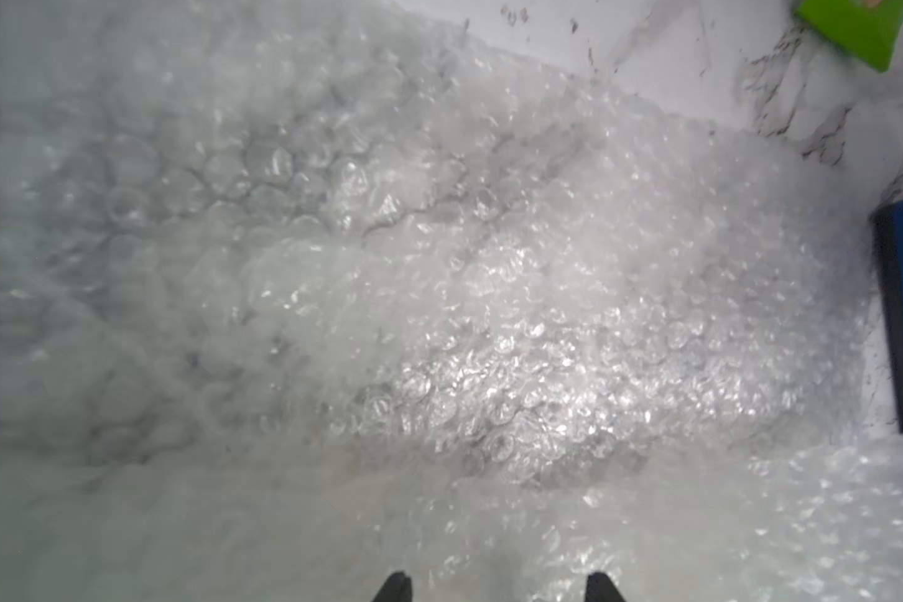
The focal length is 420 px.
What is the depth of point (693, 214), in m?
0.162
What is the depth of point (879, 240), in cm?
20.4
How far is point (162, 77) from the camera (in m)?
0.100
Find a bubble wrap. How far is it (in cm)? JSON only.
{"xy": [390, 235], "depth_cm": 12.0}
